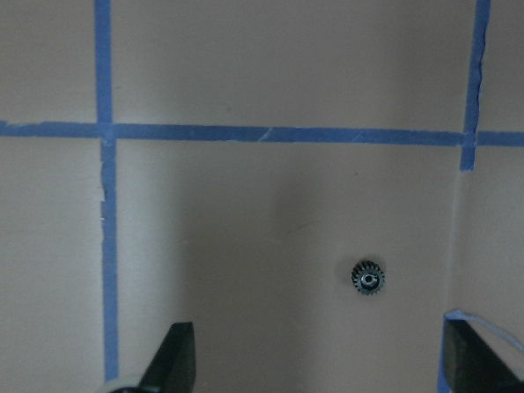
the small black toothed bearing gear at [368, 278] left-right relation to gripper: right
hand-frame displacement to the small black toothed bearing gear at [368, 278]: right 46 mm, down 23 mm and forward 124 mm
